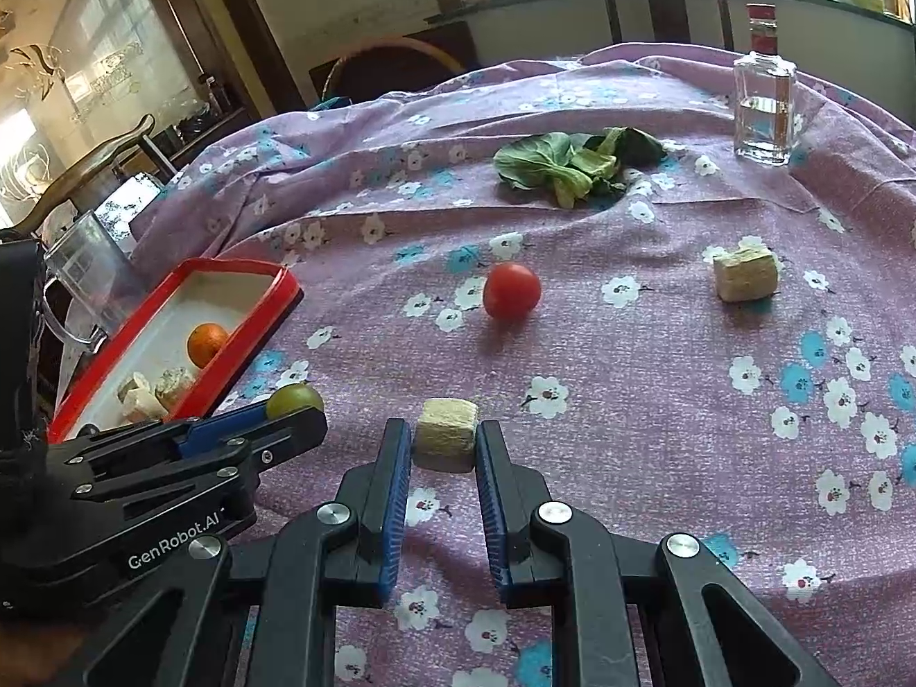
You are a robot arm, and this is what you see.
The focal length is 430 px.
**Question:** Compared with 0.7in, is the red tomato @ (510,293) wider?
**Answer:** Yes

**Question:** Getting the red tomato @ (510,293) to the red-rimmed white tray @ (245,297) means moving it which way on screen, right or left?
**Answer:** Left

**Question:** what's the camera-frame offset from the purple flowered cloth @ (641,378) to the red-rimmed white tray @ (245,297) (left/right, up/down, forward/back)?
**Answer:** 10.7in to the left, 2.0in up, 6.6in forward

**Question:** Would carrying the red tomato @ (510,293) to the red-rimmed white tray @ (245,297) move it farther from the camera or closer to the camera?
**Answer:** Farther

